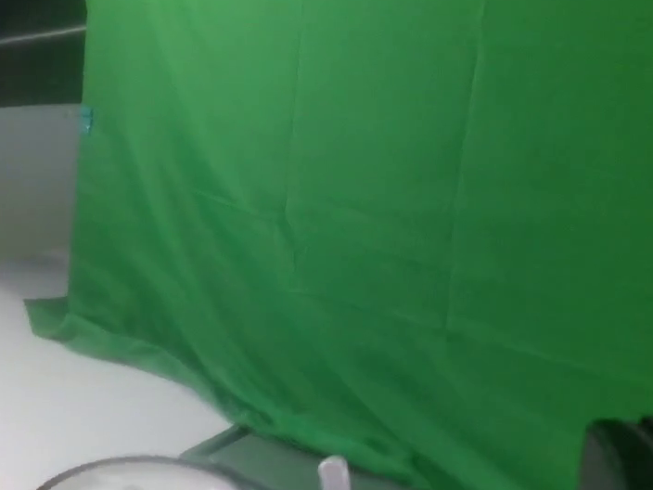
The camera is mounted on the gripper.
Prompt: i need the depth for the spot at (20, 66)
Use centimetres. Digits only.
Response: 117.0

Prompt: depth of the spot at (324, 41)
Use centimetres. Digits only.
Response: 79.4

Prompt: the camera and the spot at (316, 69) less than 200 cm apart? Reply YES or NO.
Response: YES

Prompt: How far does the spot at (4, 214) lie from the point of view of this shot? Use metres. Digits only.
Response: 2.128

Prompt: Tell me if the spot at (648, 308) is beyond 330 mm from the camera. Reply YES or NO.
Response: YES

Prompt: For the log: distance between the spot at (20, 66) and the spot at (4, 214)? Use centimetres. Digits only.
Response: 104.7

